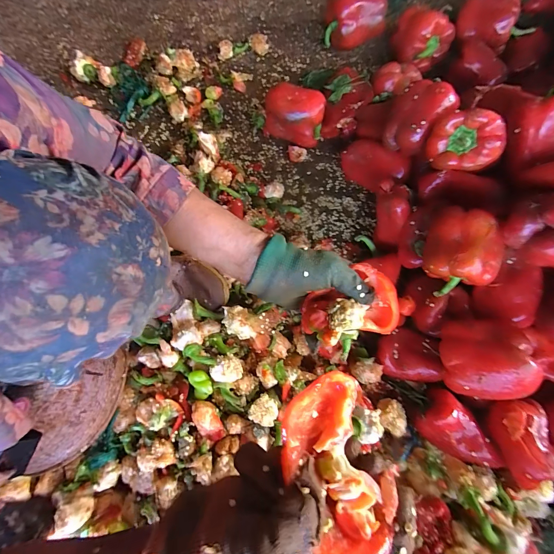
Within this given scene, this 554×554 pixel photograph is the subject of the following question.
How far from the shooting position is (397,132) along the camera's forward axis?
42.2 cm

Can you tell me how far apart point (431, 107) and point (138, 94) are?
0.50m

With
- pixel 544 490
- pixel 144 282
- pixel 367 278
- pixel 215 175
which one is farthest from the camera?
pixel 215 175

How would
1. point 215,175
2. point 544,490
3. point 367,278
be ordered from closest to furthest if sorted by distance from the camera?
point 367,278
point 544,490
point 215,175

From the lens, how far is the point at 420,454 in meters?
0.40

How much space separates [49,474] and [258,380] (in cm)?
28.5

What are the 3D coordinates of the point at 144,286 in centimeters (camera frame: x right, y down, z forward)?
(-7.1, 0.5, 16.1)

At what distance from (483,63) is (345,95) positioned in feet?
0.69

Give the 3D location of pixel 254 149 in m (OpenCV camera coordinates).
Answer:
(-0.044, -0.246, 0.574)

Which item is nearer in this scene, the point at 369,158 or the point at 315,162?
the point at 369,158

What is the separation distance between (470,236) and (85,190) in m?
0.37

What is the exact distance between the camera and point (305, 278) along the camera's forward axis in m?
0.28

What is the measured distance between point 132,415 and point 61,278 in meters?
0.36

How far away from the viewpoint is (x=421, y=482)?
15.23 inches

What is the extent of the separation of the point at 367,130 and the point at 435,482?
510 mm

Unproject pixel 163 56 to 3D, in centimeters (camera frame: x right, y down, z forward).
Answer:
(-20.5, -39.9, 54.0)

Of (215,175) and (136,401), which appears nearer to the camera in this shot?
(136,401)

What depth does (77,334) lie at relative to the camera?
0.13 m

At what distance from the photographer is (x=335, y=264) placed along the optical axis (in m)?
0.28

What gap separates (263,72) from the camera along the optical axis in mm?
578

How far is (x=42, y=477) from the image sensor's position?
1.229 ft

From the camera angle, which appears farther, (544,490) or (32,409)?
(544,490)

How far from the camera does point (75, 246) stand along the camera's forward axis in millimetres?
128
